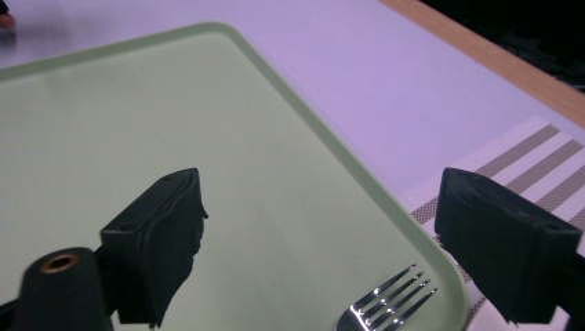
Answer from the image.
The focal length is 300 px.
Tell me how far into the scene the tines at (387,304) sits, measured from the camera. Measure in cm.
Around 18.1 cm
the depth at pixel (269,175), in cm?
Around 23.6 cm
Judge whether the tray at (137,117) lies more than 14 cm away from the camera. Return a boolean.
True
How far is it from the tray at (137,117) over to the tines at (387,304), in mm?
Around 248 mm
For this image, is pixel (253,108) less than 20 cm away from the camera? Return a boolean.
False
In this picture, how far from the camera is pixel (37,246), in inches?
Around 7.5 in
